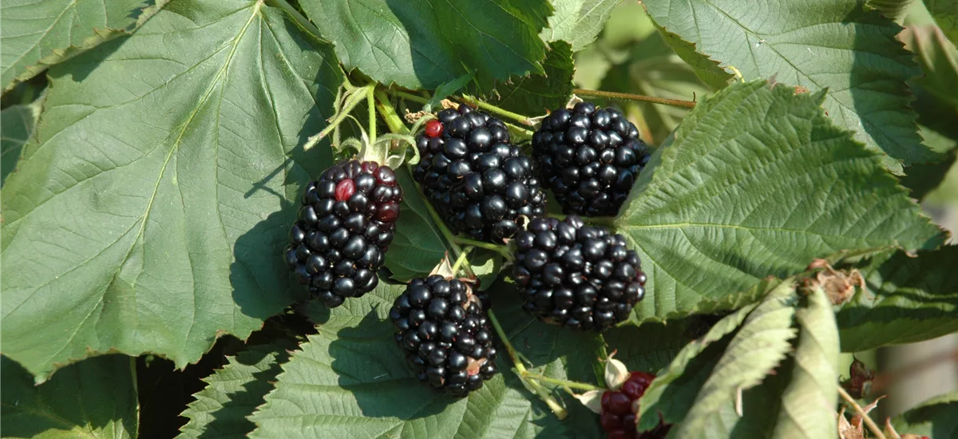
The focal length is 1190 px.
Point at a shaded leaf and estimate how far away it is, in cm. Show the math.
Position in the image: (758, 199)
Edges: (621, 231), (882, 171)
Size in pixels = sqrt((882 - 621)^2 + (231 - 171)^2) = 268 px
True size: about 4.9 cm
Depth = focal length * true size / size in pixels = 1190 * 4.9 / 268 = 21.8 cm
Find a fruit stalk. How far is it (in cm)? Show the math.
Position in the image: (634, 98)
Edges: (572, 90), (694, 104)
Size in pixels = sqrt((694 - 572)^2 + (104 - 90)^2) = 123 px
True size: about 2.6 cm
Depth = focal length * true size / size in pixels = 1190 * 2.6 / 123 = 25.2 cm
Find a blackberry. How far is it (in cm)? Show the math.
Position in the image: (344, 229)
Edges: (319, 298), (370, 162)
Size in pixels = sqrt((370 - 319)^2 + (298 - 162)^2) = 145 px
True size: about 2.6 cm
Depth = focal length * true size / size in pixels = 1190 * 2.6 / 145 = 21.3 cm
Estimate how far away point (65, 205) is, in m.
0.224
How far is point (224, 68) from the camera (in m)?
0.234
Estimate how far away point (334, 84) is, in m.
0.230
